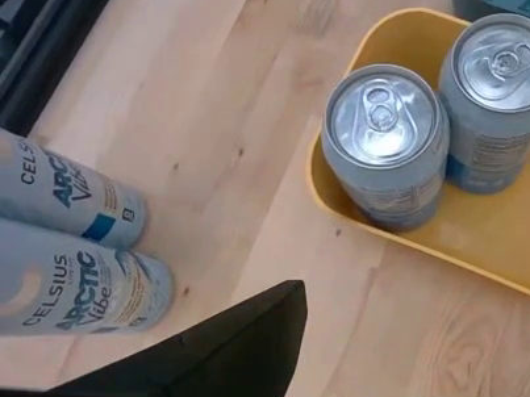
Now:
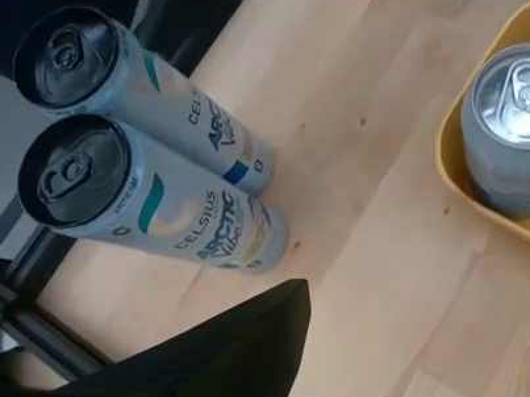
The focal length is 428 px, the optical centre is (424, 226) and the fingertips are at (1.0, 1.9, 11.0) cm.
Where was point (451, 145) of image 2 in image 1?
[322, 171]
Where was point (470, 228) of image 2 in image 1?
[364, 245]
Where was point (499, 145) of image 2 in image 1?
[359, 168]
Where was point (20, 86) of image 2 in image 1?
out of view
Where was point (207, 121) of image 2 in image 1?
[48, 178]
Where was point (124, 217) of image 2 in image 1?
out of view
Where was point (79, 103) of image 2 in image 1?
out of view
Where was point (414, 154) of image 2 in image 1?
[297, 180]
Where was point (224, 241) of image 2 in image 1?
[89, 306]
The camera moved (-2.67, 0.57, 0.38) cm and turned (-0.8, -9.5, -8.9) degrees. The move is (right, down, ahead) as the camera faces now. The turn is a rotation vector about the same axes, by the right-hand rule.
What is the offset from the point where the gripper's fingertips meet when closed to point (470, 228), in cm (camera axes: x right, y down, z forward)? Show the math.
In image 1: (364, 245)
Lens distortion: small
Without the rotation = (364, 245) rotated by (0.8, 9.5, 8.9) degrees = (433, 235)
Shift in x = 433 - 470 = -37 px
Pixels from centre = 433 - 424 = 9 px
Depth = (focal length * move right - pixels from centre * move ahead) / shift = (428 * (-2.67) - 9 * 0.38) / (-37) = (-1142.76 - 3.42) / (-37) = -1146.18 / (-37) = 31.0 cm
Right of the camera = (x - centre x) * depth / focal length = (470 - 424) * 31.0 / 428 = 3.3 cm
Down from the camera = (y - centre y) * depth / focal length = (228 - 226) * 31.0 / 428 = 0.1 cm
Offset = (right, down, depth) - fingertips = (3.3, 0.1, 31.0) - (1.0, 1.9, 11.0) = (2.3, -1.8, 20.0) cm
Would closing now pinch that exact spot? no
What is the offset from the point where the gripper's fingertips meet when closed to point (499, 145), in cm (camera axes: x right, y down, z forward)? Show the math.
In image 1: (359, 168)
Lens distortion: small
Without the rotation = (359, 168) rotated by (0.8, 9.5, 8.9) degrees = (440, 159)
Shift in x = 440 - 499 = -59 px
Pixels from centre = 440 - 424 = 16 px
Depth = (focal length * move right - pixels from centre * move ahead) / shift = (428 * (-2.67) - 16 * 0.38) / (-59) = (-1142.76 - 6.08) / (-59) = -1148.84 / (-59) = 19.5 cm
Right of the camera = (x - centre x) * depth / focal length = (499 - 424) * 19.5 / 428 = 3.4 cm
Down from the camera = (y - centre y) * depth / focal length = (145 - 226) * 19.5 / 428 = -3.7 cm
Offset = (right, down, depth) - fingertips = (3.4, -3.7, 19.5) - (1.0, 1.9, 11.0) = (2.4, -5.6, 8.5) cm
Would closing now pinch that exact spot? no
